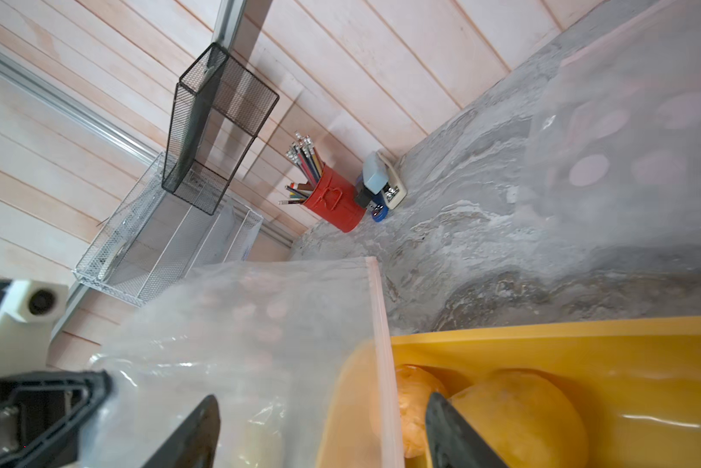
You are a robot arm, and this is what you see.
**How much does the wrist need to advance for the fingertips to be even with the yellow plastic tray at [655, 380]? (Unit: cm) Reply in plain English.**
The approach depth from the fingertips to the yellow plastic tray at [655, 380] is about 4.6 centimetres.

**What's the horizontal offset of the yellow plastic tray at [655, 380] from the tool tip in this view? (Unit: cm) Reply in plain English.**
I need to move sideways to line up with the yellow plastic tray at [655, 380], and the move is 17.5 centimetres to the right.

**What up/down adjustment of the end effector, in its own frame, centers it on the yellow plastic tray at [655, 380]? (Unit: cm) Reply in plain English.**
For the arm to point straight at the yellow plastic tray at [655, 380], its up/down shift in the end effector's frame is 3.9 centimetres down.

